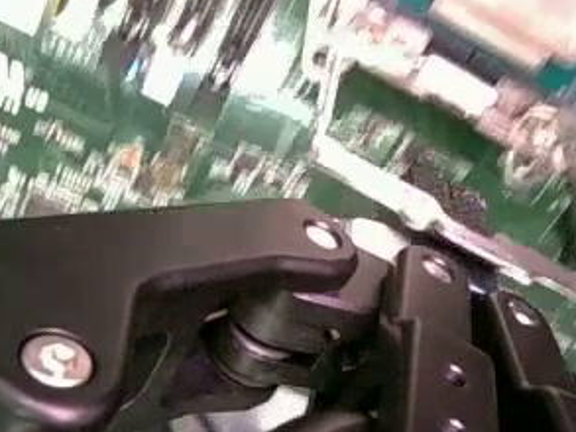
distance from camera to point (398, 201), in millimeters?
150 millimeters.
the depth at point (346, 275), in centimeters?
11.7 centimeters.
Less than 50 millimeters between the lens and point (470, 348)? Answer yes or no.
No.
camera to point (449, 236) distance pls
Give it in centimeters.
13.9 centimeters.
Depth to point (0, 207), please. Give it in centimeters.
21.2 centimeters.
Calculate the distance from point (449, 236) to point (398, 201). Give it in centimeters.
1.4 centimeters.
